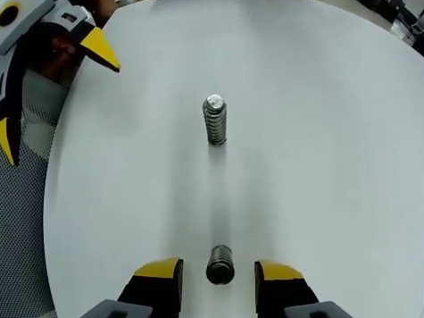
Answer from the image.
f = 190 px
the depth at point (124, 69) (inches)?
8.5
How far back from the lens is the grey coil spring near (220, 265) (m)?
0.092
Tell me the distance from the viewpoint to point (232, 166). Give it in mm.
162
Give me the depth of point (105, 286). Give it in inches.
5.2
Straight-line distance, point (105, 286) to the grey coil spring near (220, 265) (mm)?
134
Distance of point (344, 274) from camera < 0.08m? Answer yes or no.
No
